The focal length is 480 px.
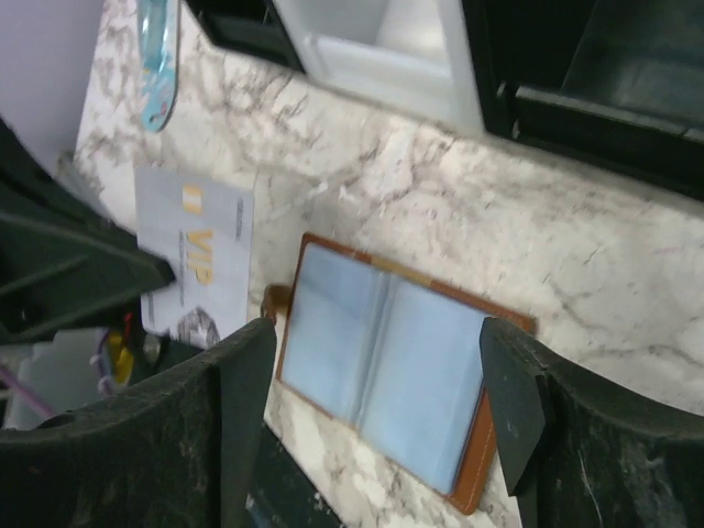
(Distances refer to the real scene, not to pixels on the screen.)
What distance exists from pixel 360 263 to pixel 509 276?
91 millimetres

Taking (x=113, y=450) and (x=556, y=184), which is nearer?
(x=113, y=450)

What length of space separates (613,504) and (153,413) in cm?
7.0

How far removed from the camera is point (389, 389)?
25.9cm

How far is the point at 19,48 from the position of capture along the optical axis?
1.977 feet

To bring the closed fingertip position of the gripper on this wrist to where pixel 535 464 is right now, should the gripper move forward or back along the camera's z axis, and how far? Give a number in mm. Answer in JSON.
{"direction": "back", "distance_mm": 54}

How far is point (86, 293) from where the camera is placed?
232mm

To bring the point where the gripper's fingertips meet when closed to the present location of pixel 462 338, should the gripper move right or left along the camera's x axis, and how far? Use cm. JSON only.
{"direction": "right", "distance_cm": 4.5}

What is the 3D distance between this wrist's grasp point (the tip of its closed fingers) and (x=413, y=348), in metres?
0.105

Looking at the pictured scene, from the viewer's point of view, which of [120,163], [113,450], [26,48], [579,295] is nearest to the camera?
[113,450]

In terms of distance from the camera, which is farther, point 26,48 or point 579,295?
point 26,48

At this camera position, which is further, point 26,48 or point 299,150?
point 26,48

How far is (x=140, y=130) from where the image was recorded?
511mm

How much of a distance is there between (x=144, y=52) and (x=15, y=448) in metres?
0.501

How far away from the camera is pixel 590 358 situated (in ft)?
0.625

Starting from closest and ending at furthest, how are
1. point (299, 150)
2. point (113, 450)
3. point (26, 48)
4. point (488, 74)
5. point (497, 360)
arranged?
point (113, 450), point (497, 360), point (488, 74), point (299, 150), point (26, 48)

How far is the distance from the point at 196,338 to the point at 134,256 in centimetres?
4.8

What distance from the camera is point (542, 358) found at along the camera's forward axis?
0.101 meters

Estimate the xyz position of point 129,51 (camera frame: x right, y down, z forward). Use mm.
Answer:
(-236, -228, 535)

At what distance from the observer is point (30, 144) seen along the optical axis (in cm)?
66.7

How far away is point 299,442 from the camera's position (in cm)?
32.4

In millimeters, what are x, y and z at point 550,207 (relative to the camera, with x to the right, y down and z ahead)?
(88, -25, 204)

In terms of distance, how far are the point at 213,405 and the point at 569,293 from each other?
15.6 cm

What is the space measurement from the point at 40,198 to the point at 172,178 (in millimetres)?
74

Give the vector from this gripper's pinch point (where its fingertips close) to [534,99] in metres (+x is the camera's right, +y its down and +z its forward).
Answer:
(0.056, -0.078, 0.015)

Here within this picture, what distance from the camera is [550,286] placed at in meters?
0.203

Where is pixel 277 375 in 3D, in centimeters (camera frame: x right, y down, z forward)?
(-4.9, 7.5, 32.6)
